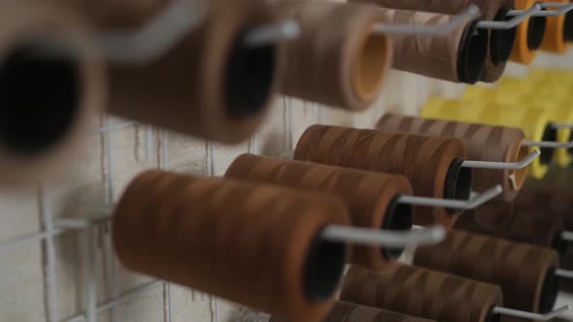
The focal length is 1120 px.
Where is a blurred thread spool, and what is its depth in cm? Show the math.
Position in the image: (348, 187)
Endpoints: (243, 154), (410, 228)
Apparent span = √((410 - 243)² + (228 - 154)²) = 183 px
True span ≈ 6.7 cm
Depth = focal length × true span / apparent span = 1120 × 6.7 / 183 = 41.0 cm
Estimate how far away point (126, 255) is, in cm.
38.6
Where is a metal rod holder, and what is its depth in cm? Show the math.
Position in the image: (430, 29)
Endpoints: (375, 32), (479, 15)
Apparent span = √((479 - 375)² + (32 - 15)²) = 105 px
True span ≈ 3.4 cm
Depth = focal length × true span / apparent span = 1120 × 3.4 / 105 = 36.3 cm
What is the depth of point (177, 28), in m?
0.306
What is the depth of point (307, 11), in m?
0.371
